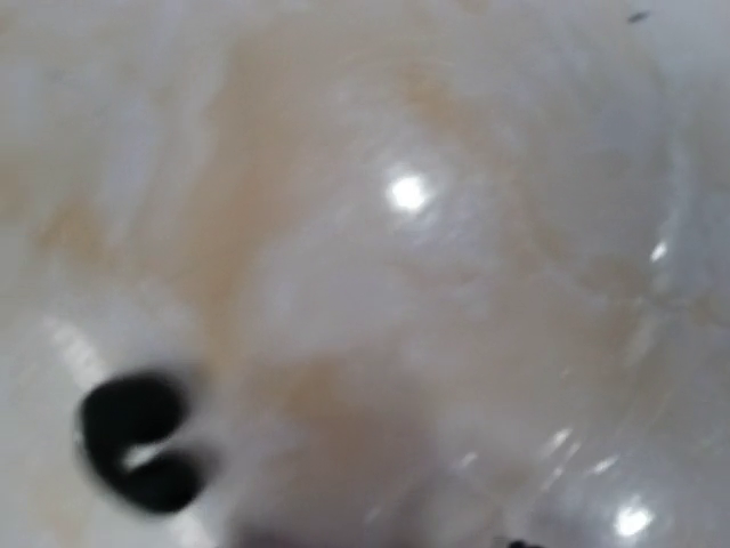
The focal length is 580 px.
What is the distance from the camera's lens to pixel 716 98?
0.10 meters

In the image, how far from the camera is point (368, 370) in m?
0.10

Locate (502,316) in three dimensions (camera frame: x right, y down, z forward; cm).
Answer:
(2.5, 0.8, 10.1)

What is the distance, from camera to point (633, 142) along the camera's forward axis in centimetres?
10.3

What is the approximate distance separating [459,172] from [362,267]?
0.02 metres

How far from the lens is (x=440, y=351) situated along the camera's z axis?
101 mm

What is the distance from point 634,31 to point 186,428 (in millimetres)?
115

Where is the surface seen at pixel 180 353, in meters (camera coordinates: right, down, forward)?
(-0.032, 0.014, 0.102)

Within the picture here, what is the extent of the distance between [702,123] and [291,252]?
0.08 m

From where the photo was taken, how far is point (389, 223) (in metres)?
0.10

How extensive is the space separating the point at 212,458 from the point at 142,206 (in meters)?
0.05

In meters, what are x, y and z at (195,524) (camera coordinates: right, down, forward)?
(-0.030, 0.046, 0.100)

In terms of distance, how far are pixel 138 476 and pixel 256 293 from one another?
41mm

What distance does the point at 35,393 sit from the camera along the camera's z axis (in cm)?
10.1

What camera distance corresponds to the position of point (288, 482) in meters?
0.10

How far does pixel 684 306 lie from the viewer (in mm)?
101

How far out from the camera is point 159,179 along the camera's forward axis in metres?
0.10

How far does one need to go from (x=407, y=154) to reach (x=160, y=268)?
0.05m
